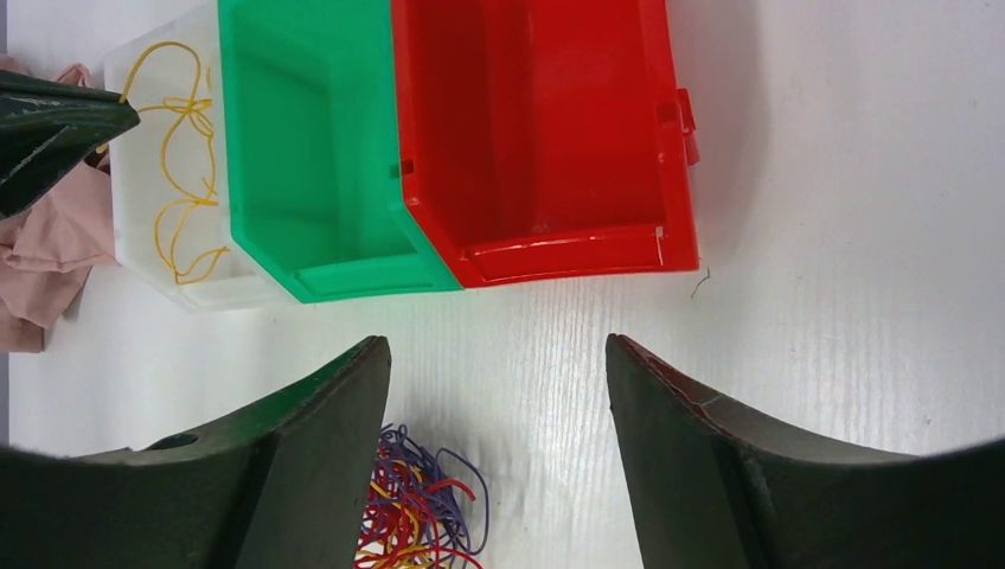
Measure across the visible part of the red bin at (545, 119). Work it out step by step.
Real size ≈ 12.3 cm
Edges: (401, 145), (693, 129)
Size in pixels = √((693 − 401)² + (145 − 129)²) = 292 px
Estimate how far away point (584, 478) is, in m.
0.279
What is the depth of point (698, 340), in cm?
25.2
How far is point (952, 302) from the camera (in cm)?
20.8
